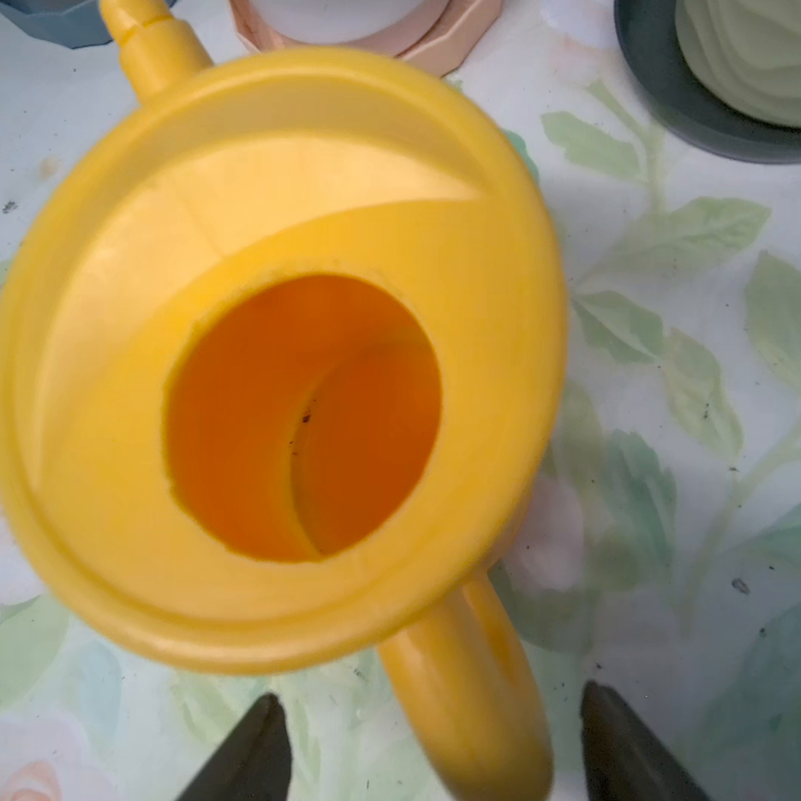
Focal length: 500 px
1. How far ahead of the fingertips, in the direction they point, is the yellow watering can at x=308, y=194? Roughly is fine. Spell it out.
two centimetres
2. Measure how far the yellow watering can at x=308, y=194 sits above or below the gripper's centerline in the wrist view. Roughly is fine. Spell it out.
up eight centimetres
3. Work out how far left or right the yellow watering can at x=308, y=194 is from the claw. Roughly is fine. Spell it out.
left two centimetres
